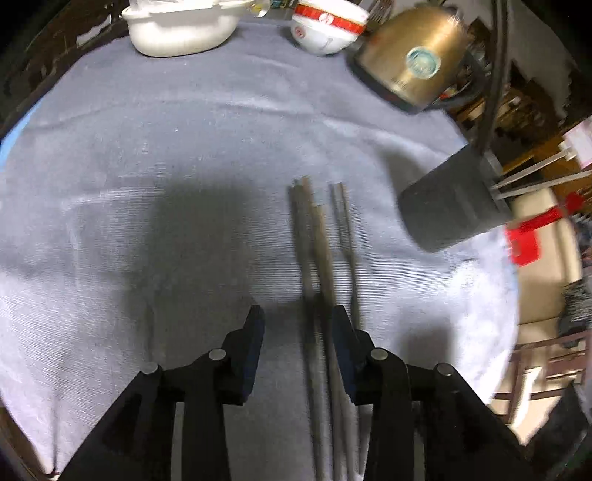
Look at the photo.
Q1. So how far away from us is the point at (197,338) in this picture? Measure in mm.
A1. About 112 mm.

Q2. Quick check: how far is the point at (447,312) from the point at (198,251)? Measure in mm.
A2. Best guess: 224 mm.

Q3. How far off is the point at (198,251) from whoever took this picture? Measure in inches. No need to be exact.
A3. The camera is 5 in from the point at (198,251).

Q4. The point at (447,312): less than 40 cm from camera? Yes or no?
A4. yes

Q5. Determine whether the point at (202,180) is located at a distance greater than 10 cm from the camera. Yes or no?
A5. yes

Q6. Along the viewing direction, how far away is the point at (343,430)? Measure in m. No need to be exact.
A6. I'd estimate 0.12 m.

